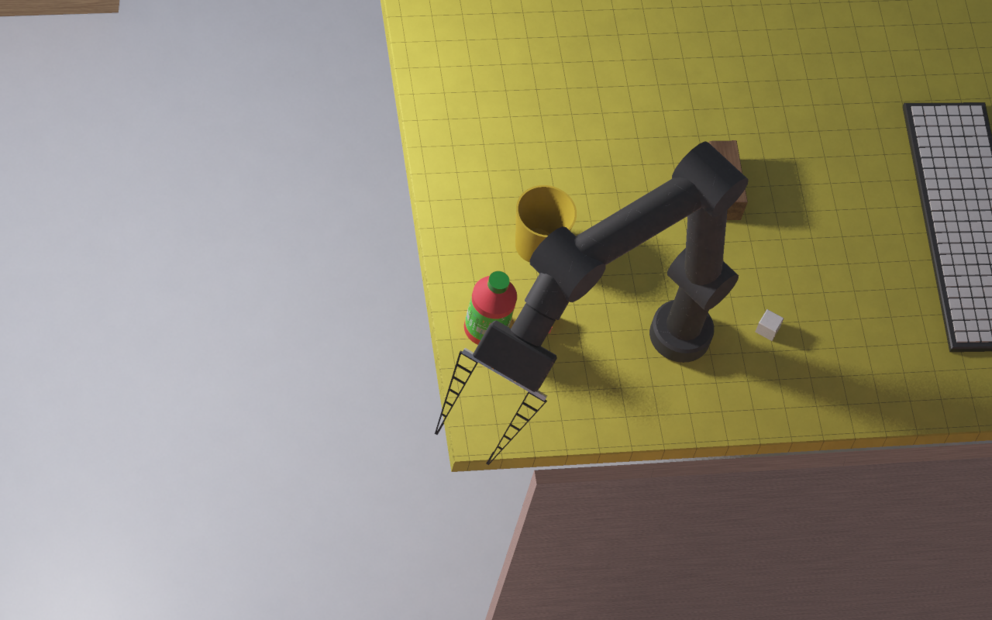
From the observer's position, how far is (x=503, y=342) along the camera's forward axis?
4560 mm

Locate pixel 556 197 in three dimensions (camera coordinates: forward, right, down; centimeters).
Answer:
(502.7, 8.9, -16.4)

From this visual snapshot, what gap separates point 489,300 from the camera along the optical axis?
4890 millimetres

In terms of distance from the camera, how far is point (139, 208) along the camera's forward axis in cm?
580.0

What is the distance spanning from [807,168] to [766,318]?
298 millimetres

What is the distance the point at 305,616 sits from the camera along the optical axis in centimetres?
546.2

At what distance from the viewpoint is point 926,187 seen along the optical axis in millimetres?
5213

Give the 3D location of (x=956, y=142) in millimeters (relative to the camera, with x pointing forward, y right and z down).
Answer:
(5260, 702, -255)

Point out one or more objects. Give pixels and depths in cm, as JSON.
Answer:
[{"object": "block", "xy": [769, 325], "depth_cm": 503.1}, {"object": "bottle", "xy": [490, 304], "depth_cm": 489.2}]

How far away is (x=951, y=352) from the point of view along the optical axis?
508.4cm

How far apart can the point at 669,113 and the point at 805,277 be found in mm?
336

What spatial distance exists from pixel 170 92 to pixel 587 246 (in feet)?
5.145

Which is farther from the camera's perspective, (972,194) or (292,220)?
(292,220)

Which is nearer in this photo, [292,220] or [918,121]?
[918,121]

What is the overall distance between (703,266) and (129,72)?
1515 mm

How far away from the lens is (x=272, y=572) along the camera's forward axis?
549.3 centimetres

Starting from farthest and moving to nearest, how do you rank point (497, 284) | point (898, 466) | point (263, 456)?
point (263, 456)
point (497, 284)
point (898, 466)

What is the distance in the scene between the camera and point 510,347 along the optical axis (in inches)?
179.53
